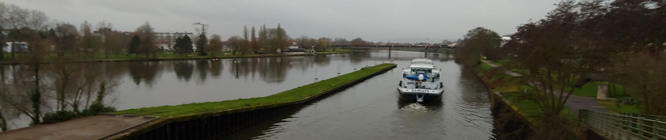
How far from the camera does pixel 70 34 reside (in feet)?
214

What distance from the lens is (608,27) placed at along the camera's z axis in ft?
72.1

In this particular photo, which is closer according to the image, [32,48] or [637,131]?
[637,131]

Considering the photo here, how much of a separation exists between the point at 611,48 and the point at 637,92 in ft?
27.7

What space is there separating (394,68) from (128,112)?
2237 inches

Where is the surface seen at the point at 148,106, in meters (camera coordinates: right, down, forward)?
(-12.02, 2.39, 25.31)

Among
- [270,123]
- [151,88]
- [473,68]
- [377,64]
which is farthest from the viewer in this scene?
[377,64]

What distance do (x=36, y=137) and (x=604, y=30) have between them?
91.1 ft

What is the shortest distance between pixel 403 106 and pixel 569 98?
10.3m

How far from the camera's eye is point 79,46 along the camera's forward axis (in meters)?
61.5

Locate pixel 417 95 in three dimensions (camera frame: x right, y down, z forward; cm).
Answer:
(634, 193, 2908)

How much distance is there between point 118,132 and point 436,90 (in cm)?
2162

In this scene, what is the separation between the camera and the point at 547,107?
1688 cm

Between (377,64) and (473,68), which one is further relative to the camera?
(377,64)

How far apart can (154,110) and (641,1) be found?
25737 mm

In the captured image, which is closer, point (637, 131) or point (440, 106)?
point (637, 131)

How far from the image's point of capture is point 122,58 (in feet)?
251

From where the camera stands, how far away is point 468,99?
31.7 metres

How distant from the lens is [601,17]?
24.1 m

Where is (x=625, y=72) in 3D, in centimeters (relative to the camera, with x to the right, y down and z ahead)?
(1108, 10, 1472)

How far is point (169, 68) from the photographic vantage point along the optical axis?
6166cm

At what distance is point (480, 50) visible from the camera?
67188 millimetres

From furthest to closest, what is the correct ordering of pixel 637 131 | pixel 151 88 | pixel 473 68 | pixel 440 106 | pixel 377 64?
1. pixel 377 64
2. pixel 473 68
3. pixel 151 88
4. pixel 440 106
5. pixel 637 131
